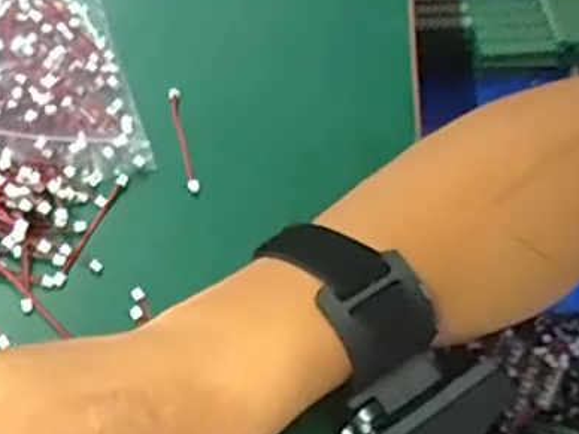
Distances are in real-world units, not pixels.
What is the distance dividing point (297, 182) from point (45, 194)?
0.112m

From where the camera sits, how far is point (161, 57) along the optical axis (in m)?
0.409

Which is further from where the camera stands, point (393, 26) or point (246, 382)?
point (393, 26)

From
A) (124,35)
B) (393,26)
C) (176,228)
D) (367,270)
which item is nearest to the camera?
(367,270)

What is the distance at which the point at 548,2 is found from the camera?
0.917m

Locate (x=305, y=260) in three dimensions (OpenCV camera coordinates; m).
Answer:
(0.005, 0.015, 0.304)

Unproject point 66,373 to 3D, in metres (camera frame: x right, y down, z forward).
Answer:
(-0.064, 0.045, 0.247)

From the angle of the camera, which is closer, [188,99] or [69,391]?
[69,391]

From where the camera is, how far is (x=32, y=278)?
0.345 m

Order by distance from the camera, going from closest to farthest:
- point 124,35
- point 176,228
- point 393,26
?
point 176,228 → point 124,35 → point 393,26

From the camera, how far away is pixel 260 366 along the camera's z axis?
271 millimetres

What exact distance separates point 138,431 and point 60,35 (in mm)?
220

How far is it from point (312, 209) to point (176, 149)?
2.59 inches

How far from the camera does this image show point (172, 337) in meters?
0.282

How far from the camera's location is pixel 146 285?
351mm

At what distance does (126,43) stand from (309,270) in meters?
0.173

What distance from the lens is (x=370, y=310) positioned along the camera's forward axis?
0.288 m

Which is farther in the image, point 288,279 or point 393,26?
point 393,26

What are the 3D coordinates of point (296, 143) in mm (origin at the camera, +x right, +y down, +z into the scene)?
(3, -34, 401)

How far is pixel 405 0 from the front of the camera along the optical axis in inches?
18.22

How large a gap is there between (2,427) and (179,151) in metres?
0.185

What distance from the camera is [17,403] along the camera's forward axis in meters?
0.229

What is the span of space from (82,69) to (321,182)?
12.2 centimetres
